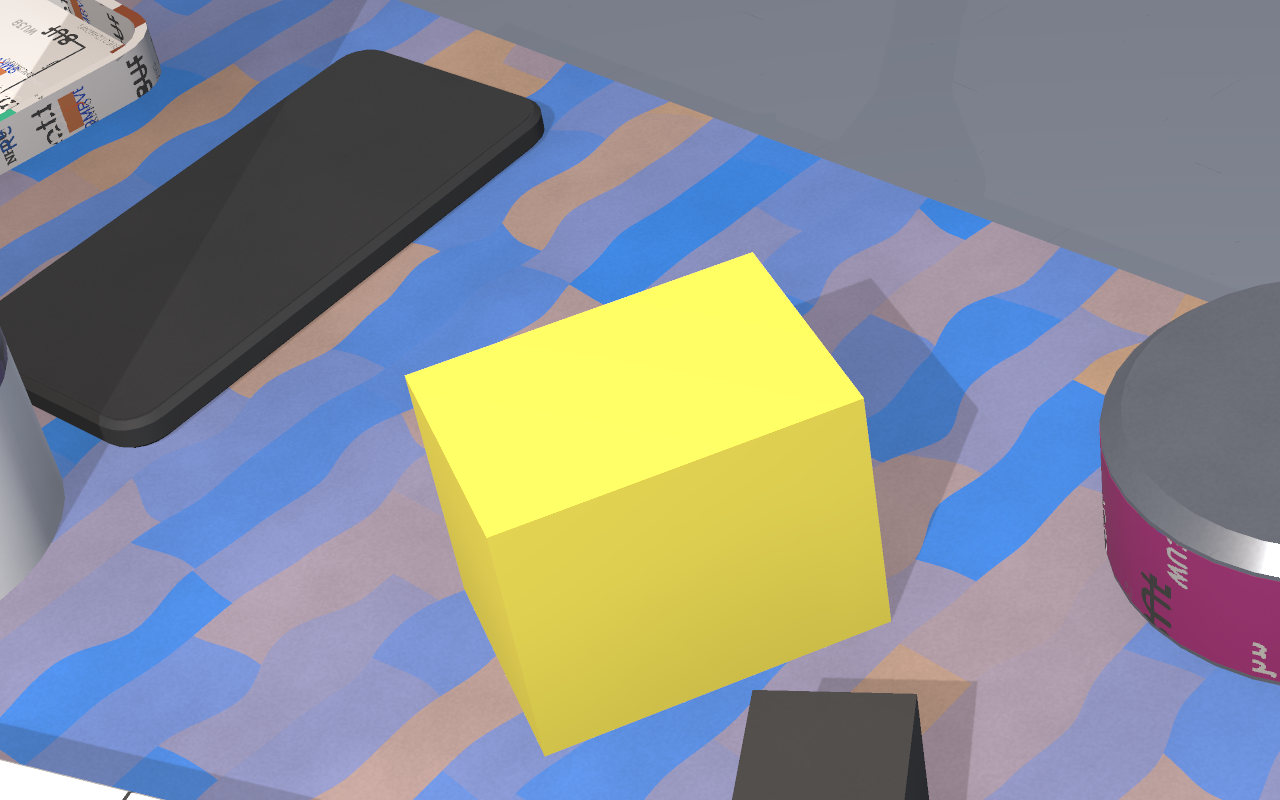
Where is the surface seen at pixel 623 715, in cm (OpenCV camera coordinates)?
(-0.3, 5.9, 45.1)

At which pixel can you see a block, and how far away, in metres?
(655, 498), 0.423 metres

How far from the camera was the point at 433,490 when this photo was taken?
1.685ft

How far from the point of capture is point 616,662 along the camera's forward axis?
1.452 ft

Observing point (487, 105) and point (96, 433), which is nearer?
point (96, 433)

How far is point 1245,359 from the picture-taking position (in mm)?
452

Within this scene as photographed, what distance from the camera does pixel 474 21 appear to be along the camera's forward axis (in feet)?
7.609

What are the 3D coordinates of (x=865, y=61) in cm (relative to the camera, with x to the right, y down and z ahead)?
(20.3, -30.5, 215.6)

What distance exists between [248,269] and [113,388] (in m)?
0.048

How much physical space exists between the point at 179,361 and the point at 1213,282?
1.403 meters

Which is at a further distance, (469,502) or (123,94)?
(123,94)

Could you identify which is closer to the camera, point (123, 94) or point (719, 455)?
point (719, 455)

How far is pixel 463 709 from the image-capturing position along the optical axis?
46.2 cm

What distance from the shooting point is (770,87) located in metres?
2.148

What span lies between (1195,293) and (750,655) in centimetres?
144.2

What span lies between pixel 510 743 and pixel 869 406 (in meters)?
0.114

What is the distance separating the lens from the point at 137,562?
51.1 cm

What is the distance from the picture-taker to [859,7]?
87.77 inches
